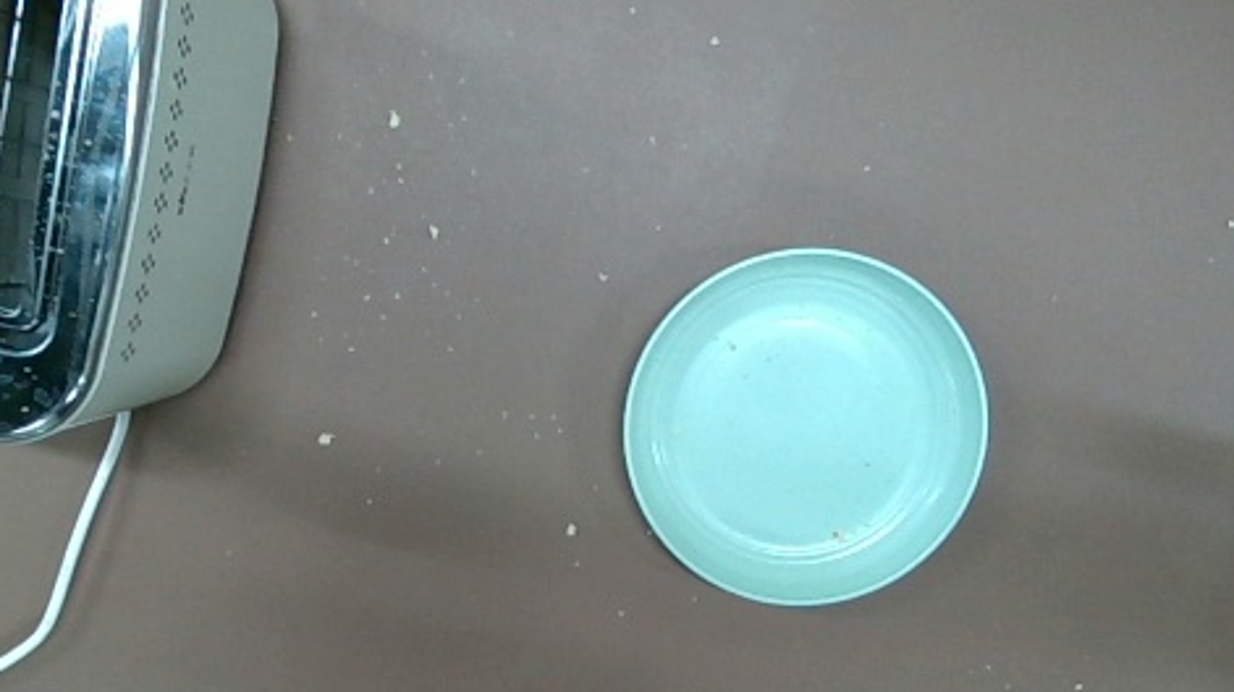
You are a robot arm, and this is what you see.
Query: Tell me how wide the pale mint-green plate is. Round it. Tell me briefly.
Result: 8 inches or so.
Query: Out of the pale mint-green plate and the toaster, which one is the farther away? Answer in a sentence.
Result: The pale mint-green plate, it's more distant.
